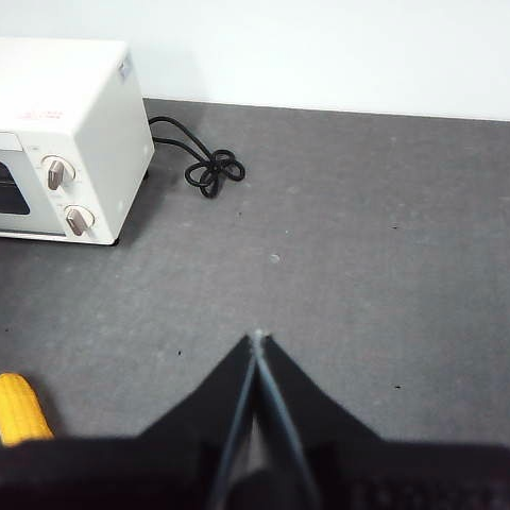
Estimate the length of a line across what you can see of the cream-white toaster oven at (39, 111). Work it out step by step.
Actual size ~ 26.1 cm
Edge pixels: (35, 239), (42, 39)
Apparent size = sqrt((42 - 35)**2 + (239 - 39)**2) = 200 px
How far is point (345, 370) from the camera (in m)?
0.539
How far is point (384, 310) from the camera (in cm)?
59.0
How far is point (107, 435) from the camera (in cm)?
49.5
